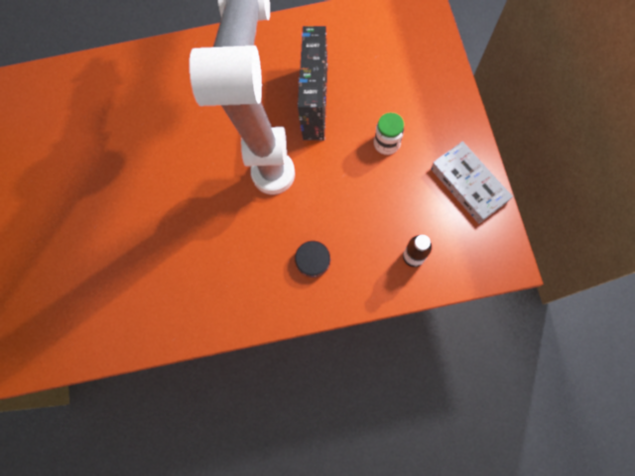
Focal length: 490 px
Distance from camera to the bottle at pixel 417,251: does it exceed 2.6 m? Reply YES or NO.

NO

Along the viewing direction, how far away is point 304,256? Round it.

About 1.16 m

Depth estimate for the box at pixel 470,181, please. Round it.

About 1.19 m

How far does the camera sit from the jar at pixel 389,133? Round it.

About 1.16 m

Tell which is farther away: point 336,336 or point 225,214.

Point 336,336

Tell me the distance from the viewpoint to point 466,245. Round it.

About 1.19 m

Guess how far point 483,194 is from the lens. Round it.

About 1.18 m

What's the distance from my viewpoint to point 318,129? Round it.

About 1.22 m

